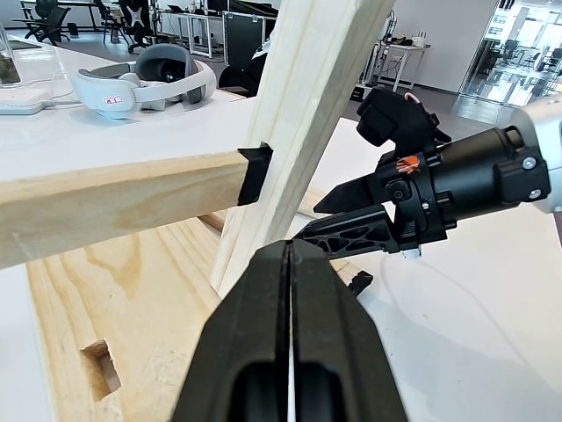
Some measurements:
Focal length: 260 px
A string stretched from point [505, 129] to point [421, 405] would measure 18 cm.
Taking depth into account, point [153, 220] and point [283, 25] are 9 cm apart.
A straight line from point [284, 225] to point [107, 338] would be 13 cm long.
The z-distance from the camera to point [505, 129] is 15 cm.
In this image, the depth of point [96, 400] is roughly 14 cm.
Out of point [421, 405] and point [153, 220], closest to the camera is point [153, 220].
